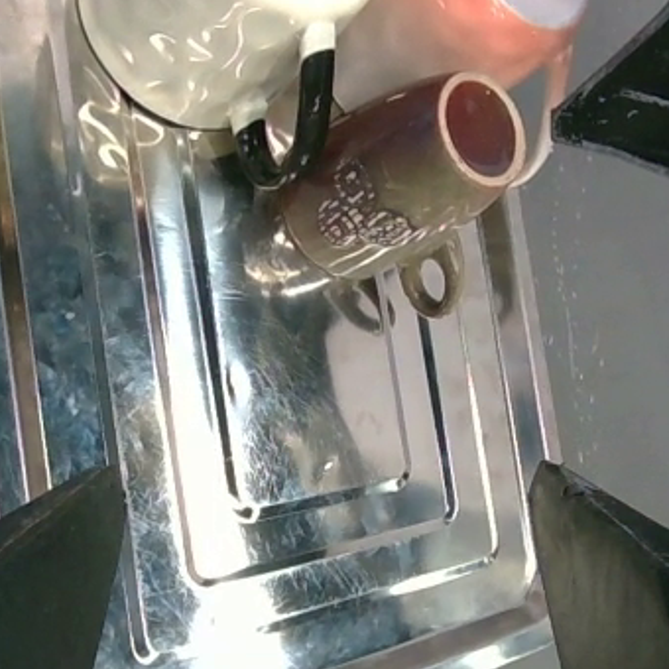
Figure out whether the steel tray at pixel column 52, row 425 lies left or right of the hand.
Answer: left
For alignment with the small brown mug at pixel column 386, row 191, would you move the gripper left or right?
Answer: right
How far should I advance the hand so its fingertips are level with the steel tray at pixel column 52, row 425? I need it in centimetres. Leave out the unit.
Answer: 7.7
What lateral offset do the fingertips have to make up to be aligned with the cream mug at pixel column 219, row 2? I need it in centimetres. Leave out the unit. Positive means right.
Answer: -3.3
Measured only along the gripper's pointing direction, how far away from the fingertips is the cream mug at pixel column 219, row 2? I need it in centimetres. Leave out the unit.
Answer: 15.7
